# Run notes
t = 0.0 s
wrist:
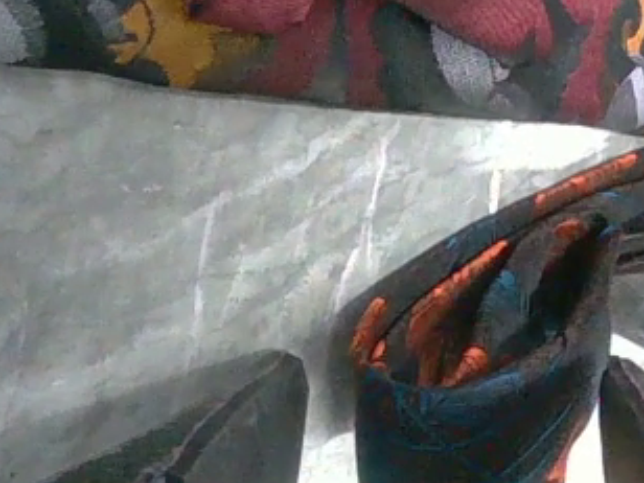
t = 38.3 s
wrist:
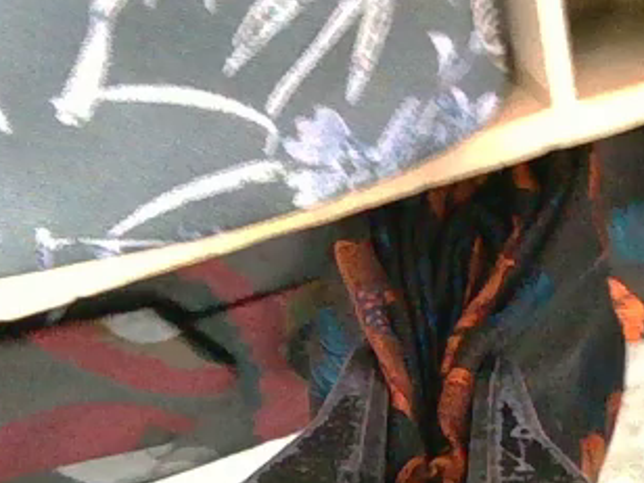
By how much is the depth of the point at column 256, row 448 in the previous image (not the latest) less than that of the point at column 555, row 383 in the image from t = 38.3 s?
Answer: 23mm.
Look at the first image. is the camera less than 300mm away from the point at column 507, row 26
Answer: Yes.
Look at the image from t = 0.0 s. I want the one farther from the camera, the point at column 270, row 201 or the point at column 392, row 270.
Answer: The point at column 392, row 270.
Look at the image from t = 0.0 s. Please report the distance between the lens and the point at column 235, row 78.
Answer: 121mm.
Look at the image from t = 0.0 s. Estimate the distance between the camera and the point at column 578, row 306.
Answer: 161mm.
